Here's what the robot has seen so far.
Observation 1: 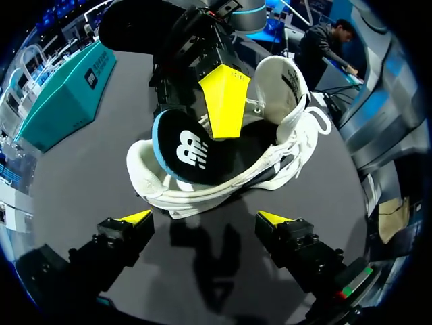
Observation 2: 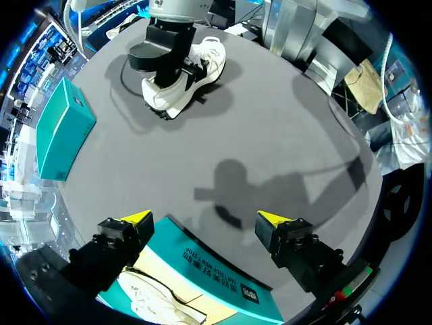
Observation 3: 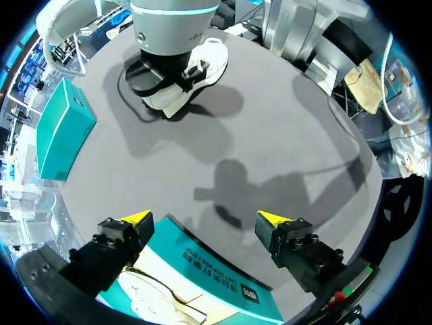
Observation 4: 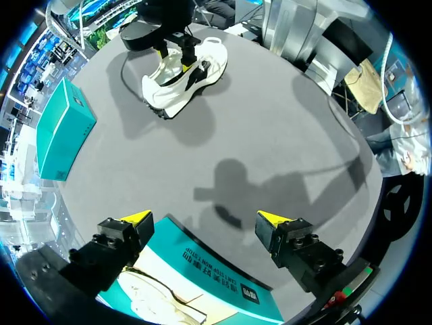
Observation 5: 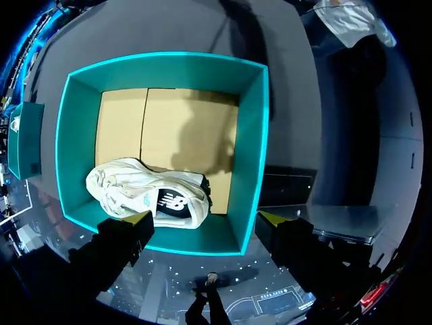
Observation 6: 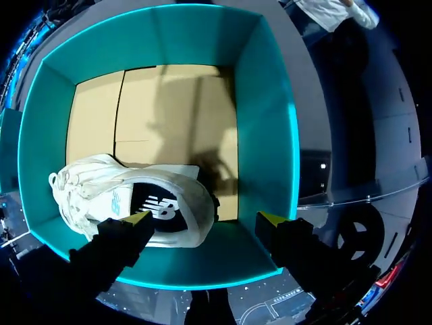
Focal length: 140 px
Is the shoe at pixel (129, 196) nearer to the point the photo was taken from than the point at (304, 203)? Yes
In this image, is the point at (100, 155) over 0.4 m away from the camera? No
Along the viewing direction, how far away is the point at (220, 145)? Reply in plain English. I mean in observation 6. The camera depth at the point at (220, 145) is 0.230 m.
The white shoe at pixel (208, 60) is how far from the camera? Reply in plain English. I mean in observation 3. The estimated depth of the white shoe at pixel (208, 60) from the camera is 0.299 m.
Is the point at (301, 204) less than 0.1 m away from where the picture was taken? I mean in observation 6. No
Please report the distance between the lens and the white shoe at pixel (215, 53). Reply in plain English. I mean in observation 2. Relative to the camera, the white shoe at pixel (215, 53) sits at a depth of 0.304 m.
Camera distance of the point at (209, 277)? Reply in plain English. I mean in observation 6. The z-distance from the camera to the point at (209, 277) is 0.102 m.
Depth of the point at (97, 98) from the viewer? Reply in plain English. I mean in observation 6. The camera is separated from the point at (97, 98) by 0.191 m.
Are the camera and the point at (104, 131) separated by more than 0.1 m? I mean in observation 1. Yes
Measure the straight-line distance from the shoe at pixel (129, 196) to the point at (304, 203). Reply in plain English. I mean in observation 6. Measured in 3D, the distance from the shoe at pixel (129, 196) to the point at (304, 203) is 0.322 m.
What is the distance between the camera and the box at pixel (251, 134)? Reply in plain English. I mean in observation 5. The box at pixel (251, 134) is at a depth of 0.220 m.
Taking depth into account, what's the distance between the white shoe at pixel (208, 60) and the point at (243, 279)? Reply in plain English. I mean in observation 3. The real-world distance between the white shoe at pixel (208, 60) and the point at (243, 279) is approximately 0.555 m.
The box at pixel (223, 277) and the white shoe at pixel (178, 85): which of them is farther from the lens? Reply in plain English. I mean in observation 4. Seen from the camera, of the box at pixel (223, 277) and the white shoe at pixel (178, 85) the further one is the white shoe.
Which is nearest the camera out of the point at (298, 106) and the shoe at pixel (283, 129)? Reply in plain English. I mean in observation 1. Comparing the point at (298, 106) with the shoe at pixel (283, 129), the nearer to the camera is the point at (298, 106).
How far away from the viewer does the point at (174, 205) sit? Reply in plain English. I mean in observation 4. Along the camera's viewing axis, the point at (174, 205) is 0.313 m out.
